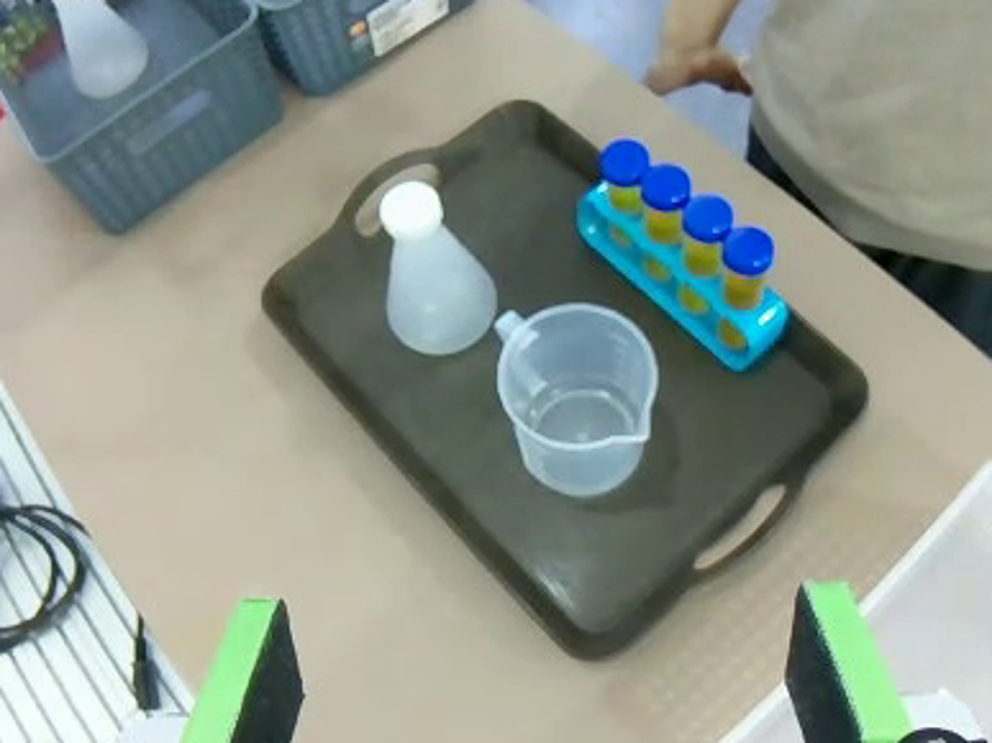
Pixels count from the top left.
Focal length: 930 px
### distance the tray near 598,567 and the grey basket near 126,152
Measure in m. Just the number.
0.500

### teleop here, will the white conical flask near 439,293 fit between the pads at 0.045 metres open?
no

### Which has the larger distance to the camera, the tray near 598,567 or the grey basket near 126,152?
grey basket

